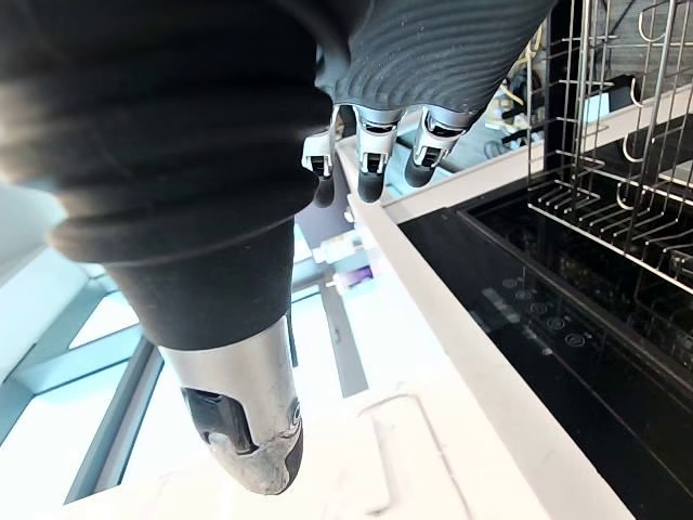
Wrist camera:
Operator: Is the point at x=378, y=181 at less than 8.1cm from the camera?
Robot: No.
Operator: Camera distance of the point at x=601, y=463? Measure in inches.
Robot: 7.9
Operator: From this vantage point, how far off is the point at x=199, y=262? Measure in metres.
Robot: 0.056
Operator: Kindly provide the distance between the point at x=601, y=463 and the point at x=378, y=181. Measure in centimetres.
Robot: 22.3
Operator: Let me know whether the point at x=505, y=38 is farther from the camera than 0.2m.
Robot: No.
